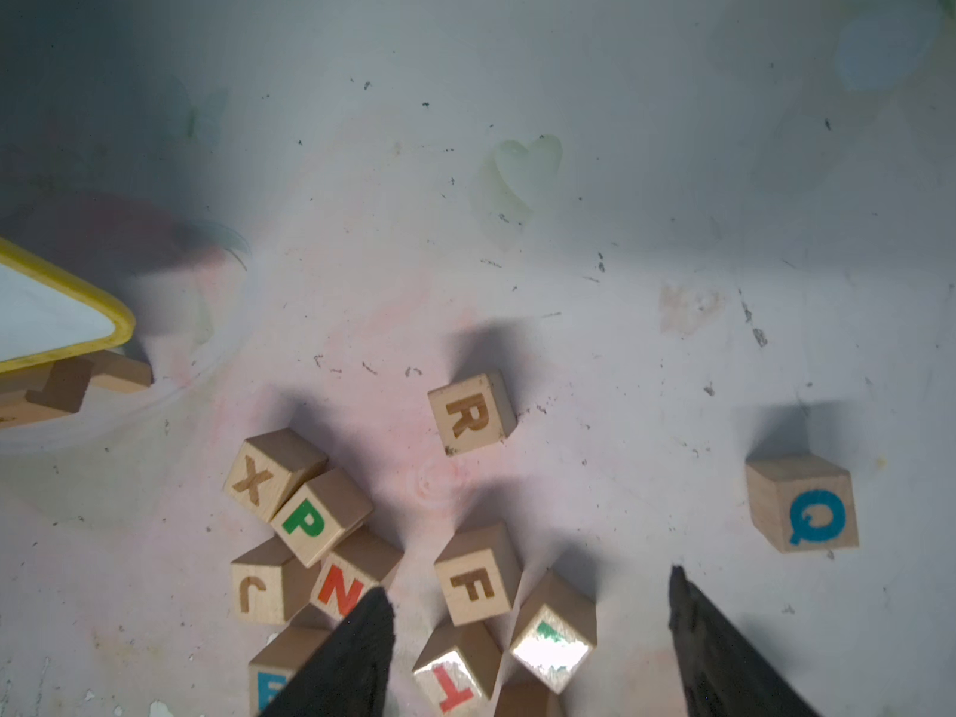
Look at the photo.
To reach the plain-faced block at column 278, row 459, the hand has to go left.
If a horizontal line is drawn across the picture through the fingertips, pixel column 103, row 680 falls below it.
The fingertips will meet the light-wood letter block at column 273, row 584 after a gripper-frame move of 5 inches left, 4 inches down and 3 inches forward.
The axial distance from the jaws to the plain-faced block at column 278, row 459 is 4 inches.
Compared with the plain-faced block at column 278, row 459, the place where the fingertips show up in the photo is lower.
